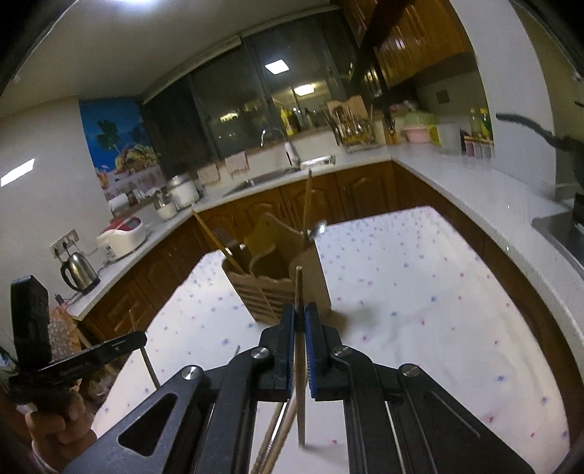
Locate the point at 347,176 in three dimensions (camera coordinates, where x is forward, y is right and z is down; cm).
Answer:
(124.7, 29.8, -43.2)

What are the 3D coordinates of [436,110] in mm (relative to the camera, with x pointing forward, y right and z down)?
(1187, 1038, -1038)

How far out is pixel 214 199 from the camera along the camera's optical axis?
1560 millimetres

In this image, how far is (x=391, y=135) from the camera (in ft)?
4.48

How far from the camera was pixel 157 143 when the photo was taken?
6.348 feet

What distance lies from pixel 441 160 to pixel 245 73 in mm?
1822

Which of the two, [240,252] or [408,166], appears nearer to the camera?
[240,252]

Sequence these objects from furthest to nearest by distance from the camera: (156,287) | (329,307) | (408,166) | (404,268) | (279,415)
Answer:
(156,287)
(408,166)
(404,268)
(329,307)
(279,415)

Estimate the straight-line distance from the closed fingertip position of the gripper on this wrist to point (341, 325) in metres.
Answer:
0.23

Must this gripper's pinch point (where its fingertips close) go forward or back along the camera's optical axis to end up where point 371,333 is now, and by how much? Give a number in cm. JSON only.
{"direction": "forward", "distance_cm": 17.5}

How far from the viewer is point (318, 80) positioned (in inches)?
59.48

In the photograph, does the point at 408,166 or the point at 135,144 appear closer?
the point at 408,166

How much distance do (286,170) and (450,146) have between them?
1187 mm

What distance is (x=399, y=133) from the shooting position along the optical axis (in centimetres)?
139.0

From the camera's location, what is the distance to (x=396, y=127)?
1.37 m

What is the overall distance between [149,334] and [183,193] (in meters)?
1.56

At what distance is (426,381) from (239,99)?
2246 millimetres

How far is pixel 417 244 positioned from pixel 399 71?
1.34 m

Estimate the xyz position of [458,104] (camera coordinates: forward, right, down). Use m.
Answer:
(0.880, 0.989, -0.889)

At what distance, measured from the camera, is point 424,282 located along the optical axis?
0.35 m

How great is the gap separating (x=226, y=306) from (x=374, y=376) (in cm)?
45.9

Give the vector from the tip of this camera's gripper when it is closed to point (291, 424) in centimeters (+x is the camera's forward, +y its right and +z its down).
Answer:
(8.7, -0.7, 17.8)

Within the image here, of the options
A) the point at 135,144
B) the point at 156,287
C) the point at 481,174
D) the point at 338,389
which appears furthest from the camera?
the point at 135,144

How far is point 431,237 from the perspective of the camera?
444 millimetres

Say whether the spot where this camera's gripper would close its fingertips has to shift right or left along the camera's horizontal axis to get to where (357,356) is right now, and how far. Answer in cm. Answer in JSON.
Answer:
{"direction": "right", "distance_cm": 2.0}

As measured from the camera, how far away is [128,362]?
368 millimetres

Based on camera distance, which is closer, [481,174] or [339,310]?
[339,310]
